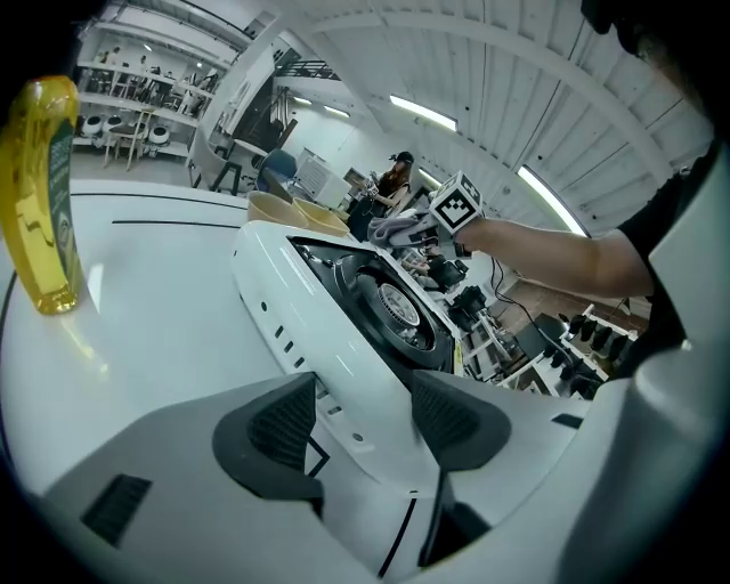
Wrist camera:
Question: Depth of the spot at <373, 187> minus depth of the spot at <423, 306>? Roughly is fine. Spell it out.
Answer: five feet

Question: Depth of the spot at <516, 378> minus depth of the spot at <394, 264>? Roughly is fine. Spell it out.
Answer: four feet

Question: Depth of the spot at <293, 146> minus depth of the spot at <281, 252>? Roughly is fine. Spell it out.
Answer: fifteen feet

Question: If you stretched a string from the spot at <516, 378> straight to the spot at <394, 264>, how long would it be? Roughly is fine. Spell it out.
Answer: eight feet

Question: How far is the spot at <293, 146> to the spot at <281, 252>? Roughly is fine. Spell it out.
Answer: twenty-four feet

